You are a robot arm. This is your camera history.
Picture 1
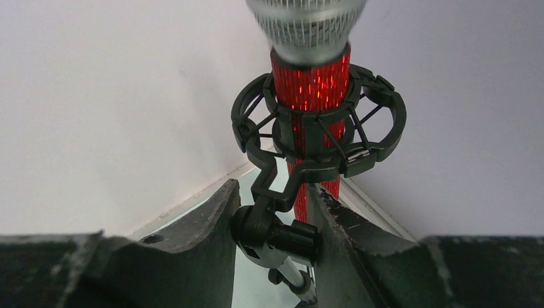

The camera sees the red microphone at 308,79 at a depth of 13.1cm.
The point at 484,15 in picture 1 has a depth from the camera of 19.0cm.
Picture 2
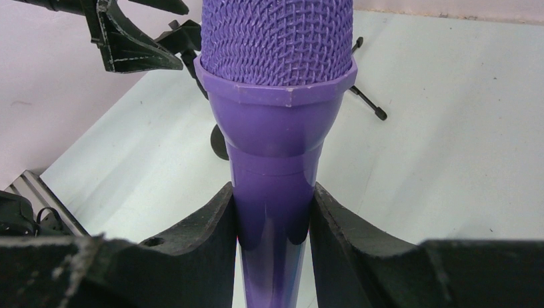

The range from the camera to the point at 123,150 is 62.4cm.
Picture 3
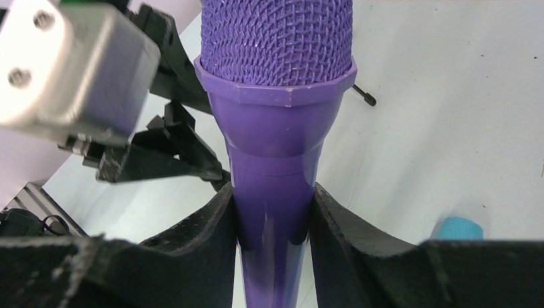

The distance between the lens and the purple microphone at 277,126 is 7.9cm.
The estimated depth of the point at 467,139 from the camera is 38.0cm.
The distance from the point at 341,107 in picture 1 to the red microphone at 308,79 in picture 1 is 2.3cm.
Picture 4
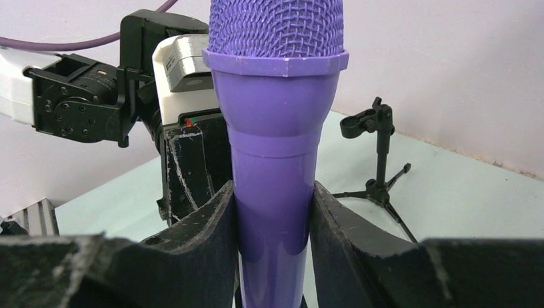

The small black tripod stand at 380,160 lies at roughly 44.8cm from the camera.
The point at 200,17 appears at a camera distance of 76.9cm.
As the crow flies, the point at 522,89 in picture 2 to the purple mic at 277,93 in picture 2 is 51.3cm.
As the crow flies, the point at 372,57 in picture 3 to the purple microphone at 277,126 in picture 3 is 50.7cm.
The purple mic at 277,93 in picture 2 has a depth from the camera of 7.3cm.
